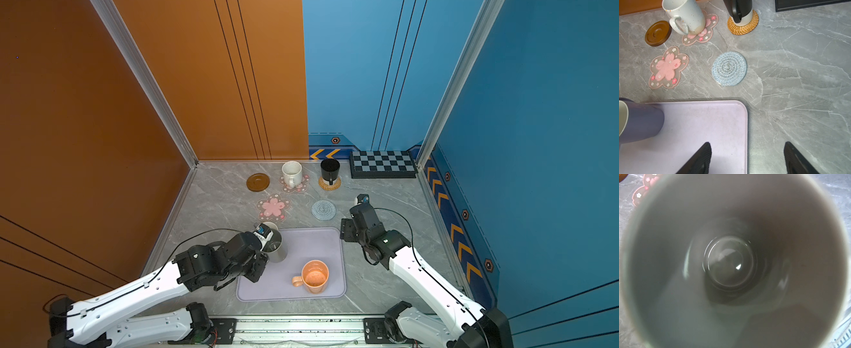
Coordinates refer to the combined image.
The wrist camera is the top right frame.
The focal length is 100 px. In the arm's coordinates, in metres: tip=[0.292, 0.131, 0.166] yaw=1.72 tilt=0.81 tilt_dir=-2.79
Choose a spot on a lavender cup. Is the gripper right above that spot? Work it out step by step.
Lavender cup: at (636, 120)
Spot straight below the gripper: (760, 134)
Error right in the image: about -0.262 m
Error up in the image: about 0.028 m
Image right, in the arm's axes = (cos(yaw), sin(yaw)) = (cos(1.72), sin(1.72)) = (-0.149, 0.989)
Image up, in the arm's axes = (-sin(yaw), cos(yaw)) = (-0.989, -0.149)
Move = error right * image right + error up * image up = -0.262 * (-0.149, 0.989) + 0.028 * (-0.989, -0.149) = (0.011, -0.263) m
New position = tip + move = (0.292, 0.131) + (0.011, -0.263) = (0.303, -0.132) m
Distance to move = sqrt(0.011^2 + (-0.263)^2) = 0.263 m
Lined up (within 0.02 m)? 0.263 >= 0.02, so no
